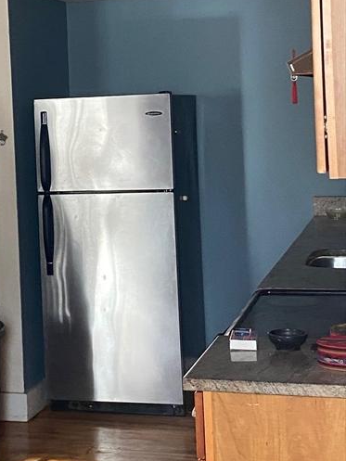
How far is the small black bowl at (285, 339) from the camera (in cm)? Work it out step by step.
Edges: (268, 337), (307, 337)
Actual size ≈ 9.6 cm
Size in the image = 307 − 268 = 39 px
Focal length ≈ 980 px
Depth = focal length × actual size ÷ size in the image = 980 × 9.6 ÷ 39 = 241.2 cm
